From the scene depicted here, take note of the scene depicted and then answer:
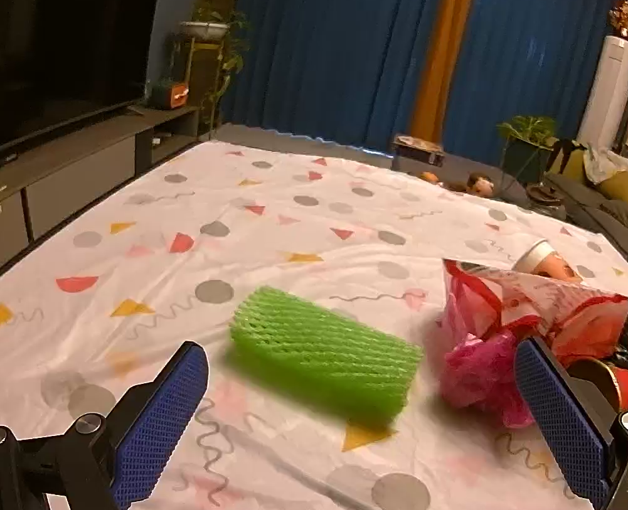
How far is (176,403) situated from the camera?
0.093 m

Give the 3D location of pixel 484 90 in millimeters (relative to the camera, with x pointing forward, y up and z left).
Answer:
(2827, 1415, -1435)

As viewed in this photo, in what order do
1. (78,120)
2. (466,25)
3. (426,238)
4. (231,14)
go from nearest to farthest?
1. (426,238)
2. (78,120)
3. (231,14)
4. (466,25)

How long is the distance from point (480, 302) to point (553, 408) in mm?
172

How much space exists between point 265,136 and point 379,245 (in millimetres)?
2938

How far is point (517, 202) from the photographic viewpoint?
41.20 inches

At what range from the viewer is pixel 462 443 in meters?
0.206

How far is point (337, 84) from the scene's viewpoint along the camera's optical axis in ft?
9.980

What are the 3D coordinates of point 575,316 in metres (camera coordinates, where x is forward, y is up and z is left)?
(0.195, -0.040, -0.160)

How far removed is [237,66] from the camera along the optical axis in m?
2.199

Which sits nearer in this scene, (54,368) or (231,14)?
(54,368)

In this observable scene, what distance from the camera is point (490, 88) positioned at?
9.197 ft

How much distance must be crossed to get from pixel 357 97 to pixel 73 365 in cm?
323.2

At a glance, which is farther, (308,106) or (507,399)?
(308,106)

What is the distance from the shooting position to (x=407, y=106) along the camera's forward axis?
3023mm

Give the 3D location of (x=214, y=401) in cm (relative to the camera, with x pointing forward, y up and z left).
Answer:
(21.4, -8.8, 6.1)

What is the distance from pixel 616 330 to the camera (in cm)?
20.2

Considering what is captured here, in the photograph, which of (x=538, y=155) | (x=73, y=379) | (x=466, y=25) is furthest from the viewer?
(x=466, y=25)

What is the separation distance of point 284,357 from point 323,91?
3.217 meters

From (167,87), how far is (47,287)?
1887 millimetres

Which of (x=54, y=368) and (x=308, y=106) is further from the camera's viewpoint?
(x=308, y=106)

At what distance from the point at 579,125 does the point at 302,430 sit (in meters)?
3.752

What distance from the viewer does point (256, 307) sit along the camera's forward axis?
25.6cm
